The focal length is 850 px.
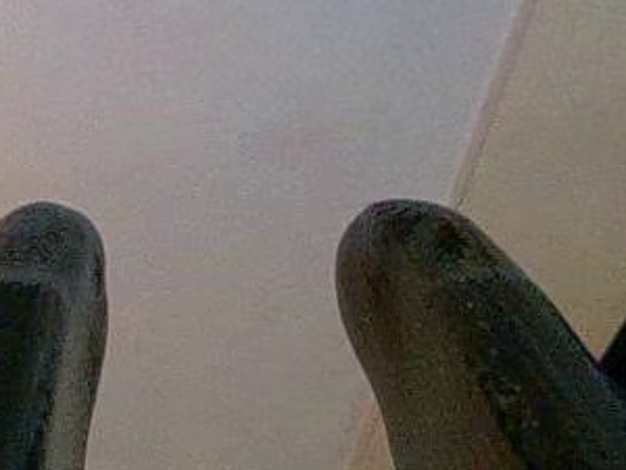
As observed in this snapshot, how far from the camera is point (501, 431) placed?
7.0cm

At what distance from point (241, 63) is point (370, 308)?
0.318 m

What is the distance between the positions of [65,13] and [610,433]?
39.0 centimetres

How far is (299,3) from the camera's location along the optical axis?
378mm

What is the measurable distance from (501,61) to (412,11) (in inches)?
1.72

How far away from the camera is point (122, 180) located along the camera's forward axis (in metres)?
0.469

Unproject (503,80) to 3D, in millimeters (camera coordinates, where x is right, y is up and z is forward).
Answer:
(80, 66, 376)

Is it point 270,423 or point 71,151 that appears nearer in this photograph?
point 71,151

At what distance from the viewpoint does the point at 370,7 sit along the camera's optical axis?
37.3 centimetres

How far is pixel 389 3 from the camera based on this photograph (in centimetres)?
37.0

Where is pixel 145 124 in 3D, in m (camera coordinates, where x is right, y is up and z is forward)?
(-0.089, 0.058, 0.440)

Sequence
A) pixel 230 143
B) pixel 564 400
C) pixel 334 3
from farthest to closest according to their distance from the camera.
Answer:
1. pixel 230 143
2. pixel 334 3
3. pixel 564 400

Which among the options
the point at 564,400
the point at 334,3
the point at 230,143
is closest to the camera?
the point at 564,400

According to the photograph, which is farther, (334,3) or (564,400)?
(334,3)

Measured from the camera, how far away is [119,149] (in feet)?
1.492

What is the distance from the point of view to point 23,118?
457 mm

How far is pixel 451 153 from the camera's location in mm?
412

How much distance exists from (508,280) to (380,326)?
1.8 cm

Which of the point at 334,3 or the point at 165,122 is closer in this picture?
the point at 334,3

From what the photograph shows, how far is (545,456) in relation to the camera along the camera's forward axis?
6.7 cm

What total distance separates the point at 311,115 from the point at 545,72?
0.107 metres

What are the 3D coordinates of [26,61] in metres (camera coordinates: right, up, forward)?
(-0.152, 0.092, 0.432)
